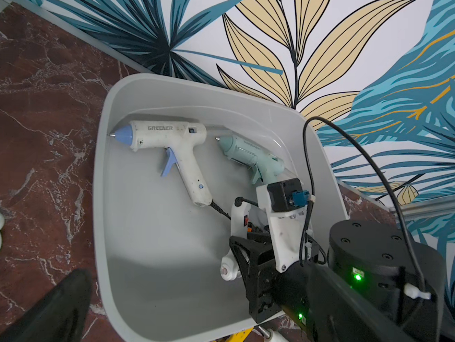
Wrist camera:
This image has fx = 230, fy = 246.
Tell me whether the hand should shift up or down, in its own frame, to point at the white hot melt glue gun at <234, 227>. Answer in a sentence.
Move the gripper down.
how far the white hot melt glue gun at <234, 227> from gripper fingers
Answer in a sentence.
It's 26.9 cm.
